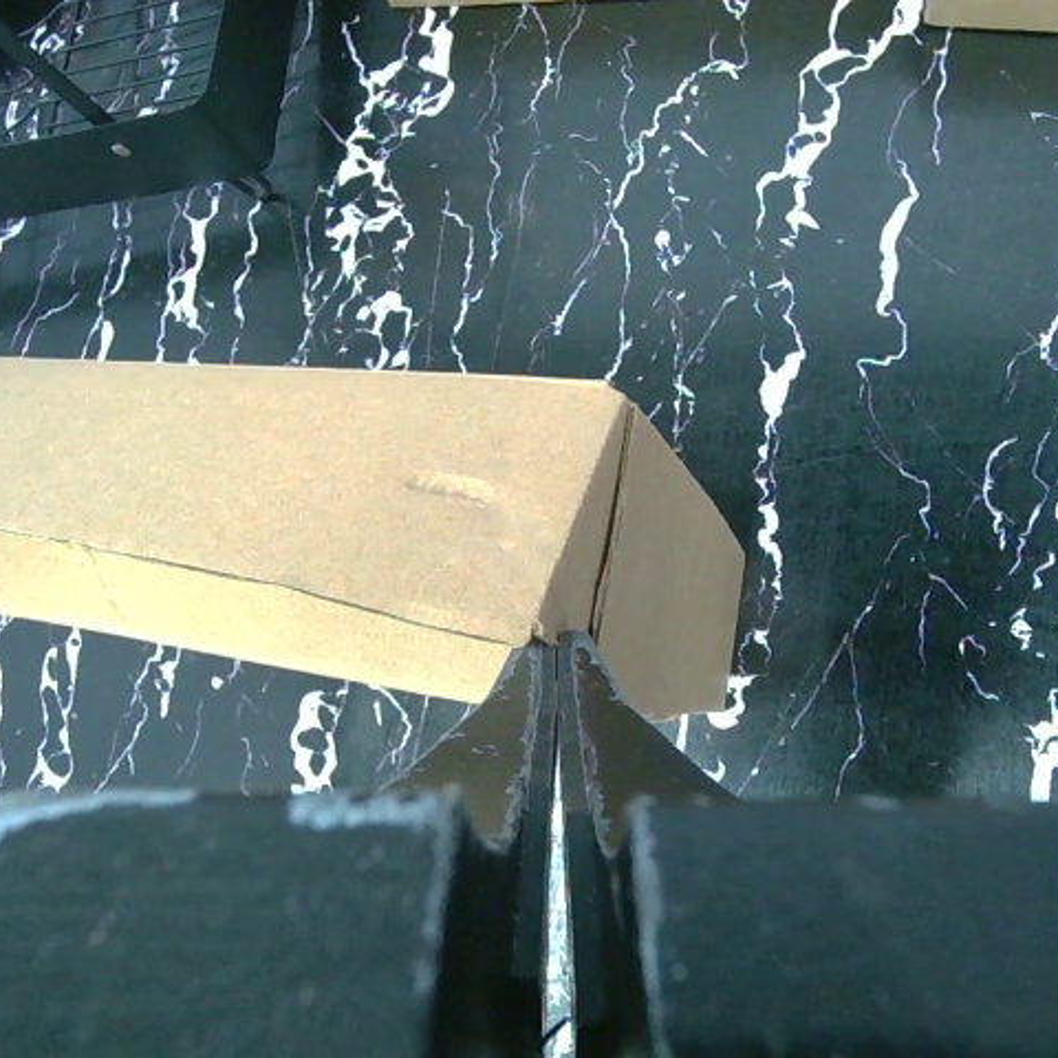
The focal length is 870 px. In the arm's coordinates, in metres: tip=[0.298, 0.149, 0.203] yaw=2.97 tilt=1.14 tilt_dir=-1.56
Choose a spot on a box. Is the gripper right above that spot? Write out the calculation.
Box: pixel (378, 527)
Spot straight below the gripper: (692, 684)
Error right in the image ~ -0.025 m
Error up in the image ~ 0.020 m
Image right, in the arm's axes = (cos(yaw), sin(yaw)) = (cos(2.97), sin(2.97)) = (-0.985, 0.171)
Image up, in the arm's axes = (-sin(yaw), cos(yaw)) = (-0.171, -0.985)
Move = error right * image right + error up * image up = -0.025 * (-0.985, 0.171) + 0.020 * (-0.171, -0.985) = (0.021, -0.024) m
Target = tip + move = (0.298, 0.149) + (0.021, -0.024) = (0.319, 0.125) m
Length of the move = sqrt(0.021**2 + (-0.024)**2) = 0.032 m
Lined up (within 0.02 m)? 0.032 >= 0.02, so no
